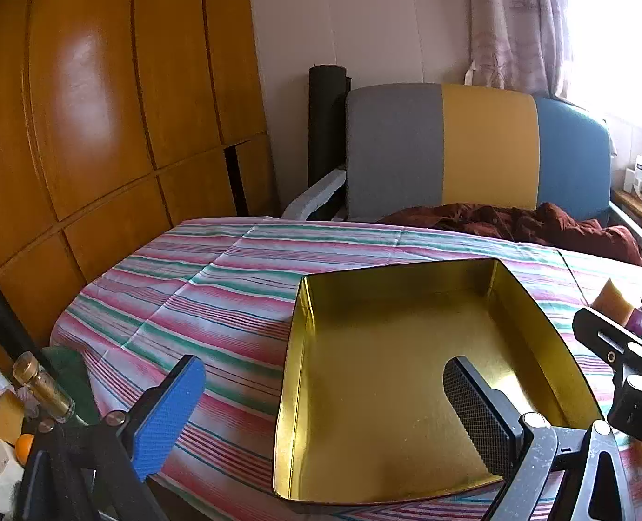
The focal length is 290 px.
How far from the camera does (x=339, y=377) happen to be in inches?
10.92

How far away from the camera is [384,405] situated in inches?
9.49

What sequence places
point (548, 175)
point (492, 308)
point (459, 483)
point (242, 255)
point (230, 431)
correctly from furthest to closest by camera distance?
point (548, 175)
point (242, 255)
point (492, 308)
point (230, 431)
point (459, 483)

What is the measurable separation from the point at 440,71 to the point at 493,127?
15.20 inches

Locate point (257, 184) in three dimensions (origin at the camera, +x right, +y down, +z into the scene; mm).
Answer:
(-310, -370, 1336)

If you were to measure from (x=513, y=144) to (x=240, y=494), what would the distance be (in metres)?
1.150

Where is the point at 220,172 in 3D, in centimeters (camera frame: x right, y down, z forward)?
(-41.4, -36.7, 109.5)

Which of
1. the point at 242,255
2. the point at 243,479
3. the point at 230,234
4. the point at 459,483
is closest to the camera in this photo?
the point at 459,483

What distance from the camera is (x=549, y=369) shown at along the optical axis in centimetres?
21.3

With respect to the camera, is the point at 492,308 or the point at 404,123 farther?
the point at 404,123

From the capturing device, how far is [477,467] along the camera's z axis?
16.5 cm

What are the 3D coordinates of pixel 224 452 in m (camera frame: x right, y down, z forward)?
(-0.090, 0.177, 0.210)

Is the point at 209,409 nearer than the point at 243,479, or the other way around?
the point at 243,479

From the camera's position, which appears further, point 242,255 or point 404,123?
point 404,123

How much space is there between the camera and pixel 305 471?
0.191 meters

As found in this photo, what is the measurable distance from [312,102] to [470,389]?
1.262 m

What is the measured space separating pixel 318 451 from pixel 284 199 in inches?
56.75

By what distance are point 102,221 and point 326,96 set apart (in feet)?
3.147

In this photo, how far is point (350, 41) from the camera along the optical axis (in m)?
1.008

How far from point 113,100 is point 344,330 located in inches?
35.31

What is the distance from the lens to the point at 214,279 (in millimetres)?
477

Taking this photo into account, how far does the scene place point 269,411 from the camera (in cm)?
25.0

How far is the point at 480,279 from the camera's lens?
35.2cm
